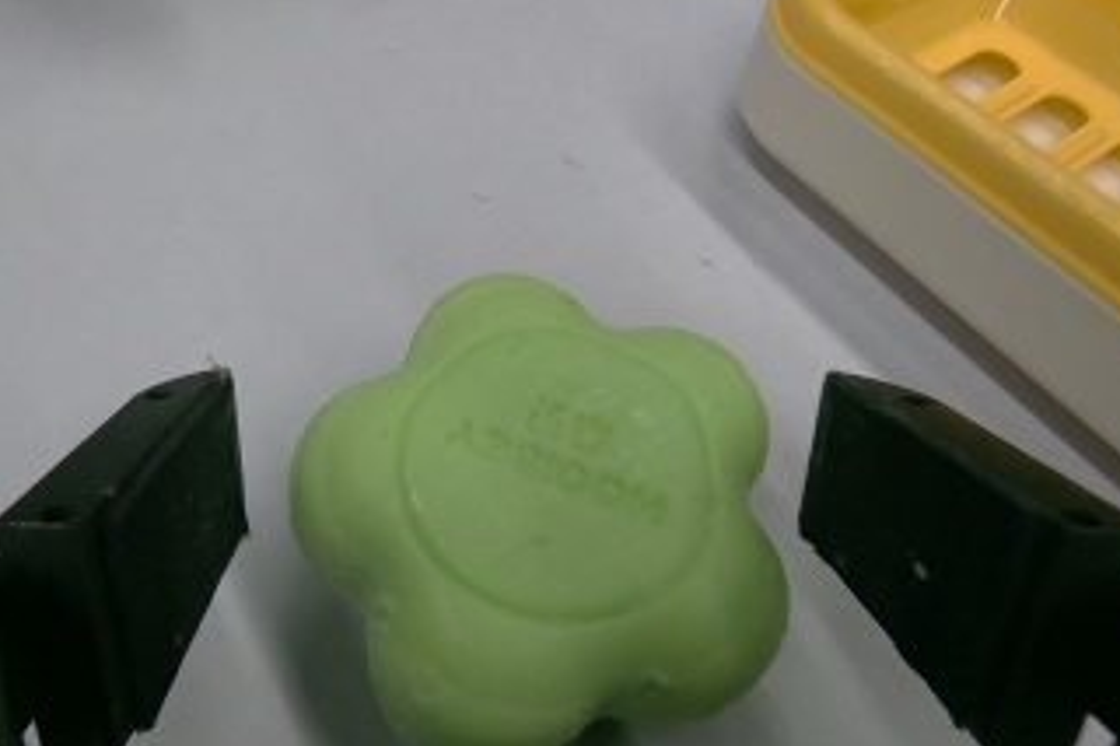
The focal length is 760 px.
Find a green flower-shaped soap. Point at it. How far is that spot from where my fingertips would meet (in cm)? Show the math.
Where the fingertips would meet: pixel (517, 432), depth ≈ 11.2 cm
Green flower-shaped soap: pixel (544, 513), depth ≈ 8.7 cm
Ahead = object depth - fingertip depth = 8.7 - 11.2 = -2.5 cm
Right of the fingertips ≈ 0.1 cm
Down from the fingertips ≈ 0.8 cm
Straight-line distance = √(ahead² + right² + down²) = √((-2.5)² + 0.1² + 0.8²) = 2.6 cm
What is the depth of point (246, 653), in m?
0.112
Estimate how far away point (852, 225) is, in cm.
15.5
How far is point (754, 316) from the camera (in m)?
0.144
